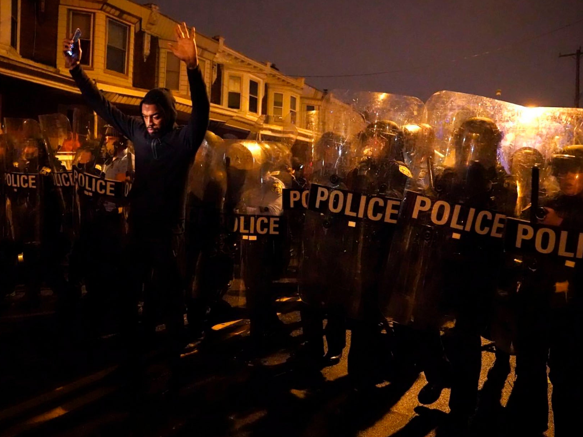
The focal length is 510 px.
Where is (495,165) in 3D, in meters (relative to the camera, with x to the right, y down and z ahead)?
(1.39, -0.36, 3.53)

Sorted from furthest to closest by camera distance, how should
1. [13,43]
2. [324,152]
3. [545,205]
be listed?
[13,43]
[324,152]
[545,205]

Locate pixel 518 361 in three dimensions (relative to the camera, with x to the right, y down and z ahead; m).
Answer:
(1.45, 0.92, 3.31)

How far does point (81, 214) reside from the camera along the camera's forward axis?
541 cm

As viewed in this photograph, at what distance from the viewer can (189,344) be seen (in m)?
5.03

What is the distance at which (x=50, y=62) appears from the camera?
51.9 ft

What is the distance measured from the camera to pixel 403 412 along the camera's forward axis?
3916 millimetres

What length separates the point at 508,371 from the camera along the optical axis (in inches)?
155

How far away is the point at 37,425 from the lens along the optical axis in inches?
130

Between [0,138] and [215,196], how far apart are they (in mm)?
2951

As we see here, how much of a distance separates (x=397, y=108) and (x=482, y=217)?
123 centimetres

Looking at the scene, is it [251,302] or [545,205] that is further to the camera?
[251,302]

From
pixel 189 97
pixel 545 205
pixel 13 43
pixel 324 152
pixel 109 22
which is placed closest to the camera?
pixel 545 205

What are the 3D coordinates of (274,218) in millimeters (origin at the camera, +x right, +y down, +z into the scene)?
(-159, 1, 4717)

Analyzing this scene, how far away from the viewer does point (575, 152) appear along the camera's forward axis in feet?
10.6

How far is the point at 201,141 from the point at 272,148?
151 centimetres

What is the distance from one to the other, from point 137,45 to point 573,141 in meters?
18.1

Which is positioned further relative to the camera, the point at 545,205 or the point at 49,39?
the point at 49,39

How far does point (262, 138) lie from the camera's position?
6.37 meters

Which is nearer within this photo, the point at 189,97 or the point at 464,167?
the point at 464,167

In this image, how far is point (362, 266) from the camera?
3866 millimetres

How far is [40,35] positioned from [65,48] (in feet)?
45.5

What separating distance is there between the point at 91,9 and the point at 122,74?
2359 mm
